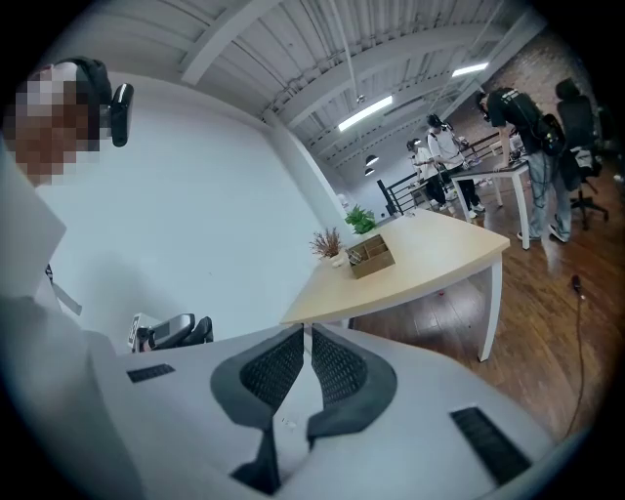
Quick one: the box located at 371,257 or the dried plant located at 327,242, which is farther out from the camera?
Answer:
The dried plant is farther.
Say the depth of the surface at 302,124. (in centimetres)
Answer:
Estimated at 247.5cm.
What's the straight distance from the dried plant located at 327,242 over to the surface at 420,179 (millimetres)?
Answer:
It's about 3097mm.
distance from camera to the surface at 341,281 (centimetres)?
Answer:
Roughly 80.0cm.
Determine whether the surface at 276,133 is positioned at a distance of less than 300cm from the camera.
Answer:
Yes.
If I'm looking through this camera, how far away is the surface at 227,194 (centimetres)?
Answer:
Somewhere near 82.1cm.
